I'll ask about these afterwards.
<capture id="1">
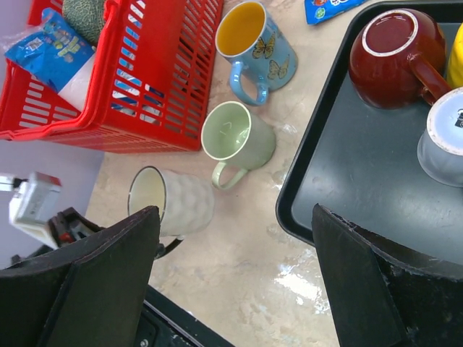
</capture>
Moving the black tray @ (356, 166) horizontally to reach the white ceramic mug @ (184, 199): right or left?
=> Left.
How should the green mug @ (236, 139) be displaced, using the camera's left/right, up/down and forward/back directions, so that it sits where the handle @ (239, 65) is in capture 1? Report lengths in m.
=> Right: 0.003 m / up: 0.090 m / back: 0.095 m.
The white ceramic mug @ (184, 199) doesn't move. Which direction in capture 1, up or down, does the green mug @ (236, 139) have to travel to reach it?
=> Down.
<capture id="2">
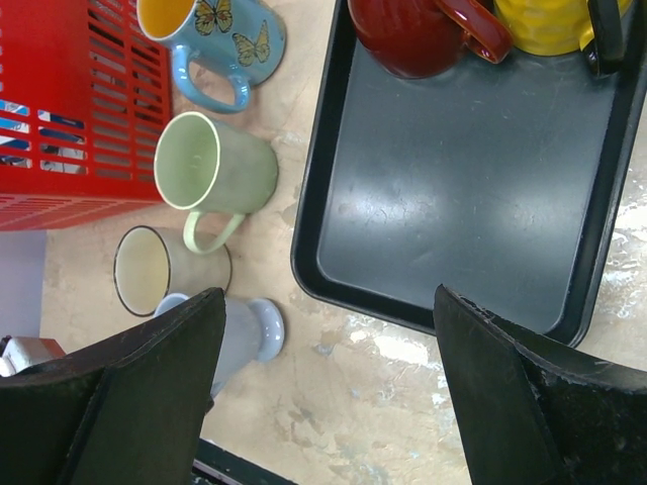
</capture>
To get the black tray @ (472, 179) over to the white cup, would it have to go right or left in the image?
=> Left.
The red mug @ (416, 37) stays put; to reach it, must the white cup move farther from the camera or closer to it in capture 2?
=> Closer.
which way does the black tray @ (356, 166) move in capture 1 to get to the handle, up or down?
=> Up.
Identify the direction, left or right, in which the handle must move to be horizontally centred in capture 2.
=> Right.
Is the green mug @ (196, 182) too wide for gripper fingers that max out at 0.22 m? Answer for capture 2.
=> No.
